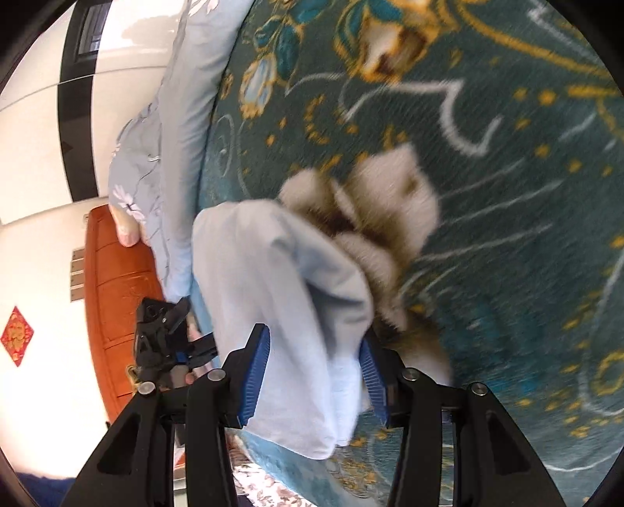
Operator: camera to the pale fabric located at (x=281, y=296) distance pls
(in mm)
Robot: 117 millimetres.
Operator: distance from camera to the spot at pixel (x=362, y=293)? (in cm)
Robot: 11 centimetres.
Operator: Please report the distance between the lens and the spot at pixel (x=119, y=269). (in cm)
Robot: 111 centimetres.
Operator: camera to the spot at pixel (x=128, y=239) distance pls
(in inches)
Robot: 44 inches.
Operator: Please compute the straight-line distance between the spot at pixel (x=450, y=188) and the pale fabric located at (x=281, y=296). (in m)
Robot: 0.09 metres.
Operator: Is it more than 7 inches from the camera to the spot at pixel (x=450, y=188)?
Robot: No.
